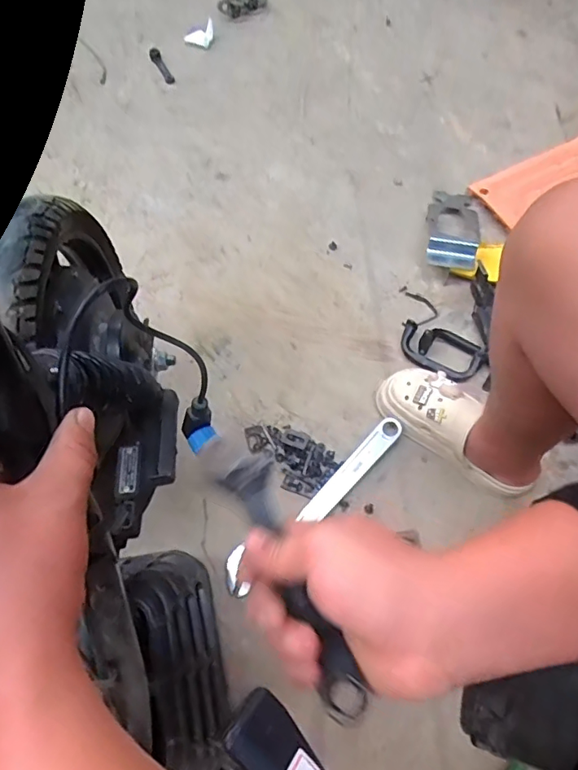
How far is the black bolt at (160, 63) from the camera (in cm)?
125.4
